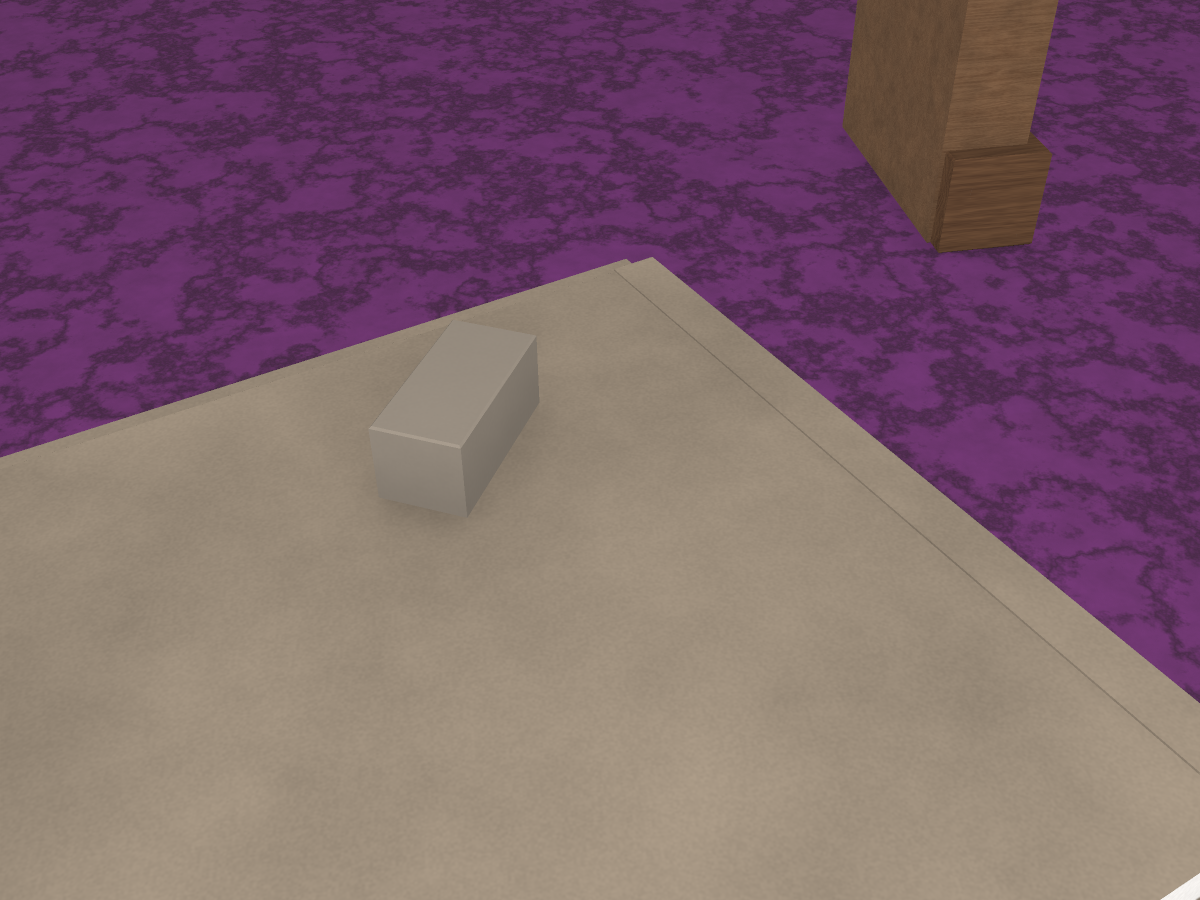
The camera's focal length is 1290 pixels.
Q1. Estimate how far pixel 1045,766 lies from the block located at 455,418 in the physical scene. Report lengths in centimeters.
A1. 12.5 centimetres

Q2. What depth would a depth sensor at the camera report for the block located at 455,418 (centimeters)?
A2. 25.7 centimetres

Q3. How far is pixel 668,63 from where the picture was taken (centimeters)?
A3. 350.4 centimetres

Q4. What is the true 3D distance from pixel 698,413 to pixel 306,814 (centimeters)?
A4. 12.6 centimetres

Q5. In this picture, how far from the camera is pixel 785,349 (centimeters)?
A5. 245.2 centimetres

